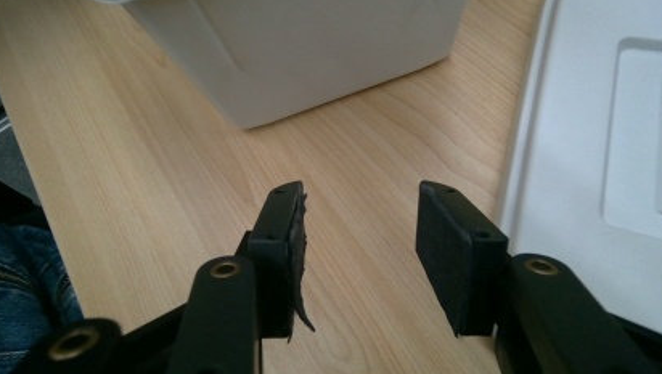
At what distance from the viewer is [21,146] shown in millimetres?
264

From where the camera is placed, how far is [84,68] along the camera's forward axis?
282 millimetres

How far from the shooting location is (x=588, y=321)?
5.4 centimetres

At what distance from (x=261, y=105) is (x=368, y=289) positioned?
4.84 inches

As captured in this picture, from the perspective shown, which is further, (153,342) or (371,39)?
(371,39)

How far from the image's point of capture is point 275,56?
17.5cm

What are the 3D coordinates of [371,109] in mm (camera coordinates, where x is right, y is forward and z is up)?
(26, 226, 50)

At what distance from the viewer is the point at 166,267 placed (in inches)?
8.33

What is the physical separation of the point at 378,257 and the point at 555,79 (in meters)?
0.135

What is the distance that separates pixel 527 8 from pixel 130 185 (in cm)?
29.5

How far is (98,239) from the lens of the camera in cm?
22.6

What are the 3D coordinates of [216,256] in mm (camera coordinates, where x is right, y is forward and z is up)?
(-69, 209, -41)

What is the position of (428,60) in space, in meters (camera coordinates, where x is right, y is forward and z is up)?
(0.061, 0.219, 0.080)

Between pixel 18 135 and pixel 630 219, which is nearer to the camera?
pixel 630 219

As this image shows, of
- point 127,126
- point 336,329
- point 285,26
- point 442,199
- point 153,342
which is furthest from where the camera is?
point 127,126

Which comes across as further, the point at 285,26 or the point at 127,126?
the point at 127,126

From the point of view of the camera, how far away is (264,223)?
7.9cm

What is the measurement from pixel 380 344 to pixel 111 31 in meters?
0.320

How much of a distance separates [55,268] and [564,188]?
33.8 cm

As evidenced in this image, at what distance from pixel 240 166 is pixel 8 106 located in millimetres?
215

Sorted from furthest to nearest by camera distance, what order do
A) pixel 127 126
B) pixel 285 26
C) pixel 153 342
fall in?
pixel 127 126 > pixel 285 26 > pixel 153 342

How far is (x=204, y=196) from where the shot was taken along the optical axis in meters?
0.224

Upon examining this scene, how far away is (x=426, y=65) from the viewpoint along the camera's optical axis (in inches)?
8.81
